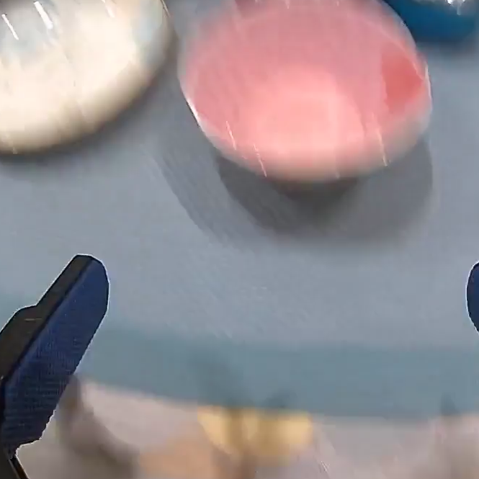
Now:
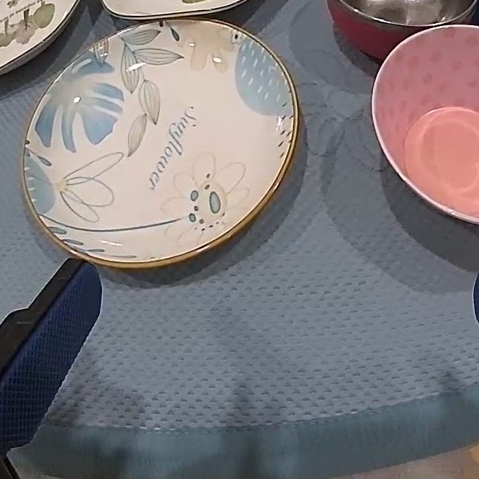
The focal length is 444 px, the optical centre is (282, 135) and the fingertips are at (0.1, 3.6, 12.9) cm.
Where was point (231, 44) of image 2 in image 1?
[142, 2]
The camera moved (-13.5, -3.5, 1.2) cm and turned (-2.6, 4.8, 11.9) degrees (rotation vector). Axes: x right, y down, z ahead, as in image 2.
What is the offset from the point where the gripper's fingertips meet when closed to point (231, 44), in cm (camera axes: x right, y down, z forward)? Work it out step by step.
Same point in image 1: (142, 2)
Lens distortion: too large to triangulate
Depth by eye ~ 32.8 cm
Right of the camera ~ -3.8 cm
Down from the camera ~ -6.9 cm
Offset = (right, down, depth) - fingertips = (-3.8, -6.9, 32.8) - (0.1, 3.6, 12.9) = (-3.9, -10.5, 19.9) cm
Between the fingers? no
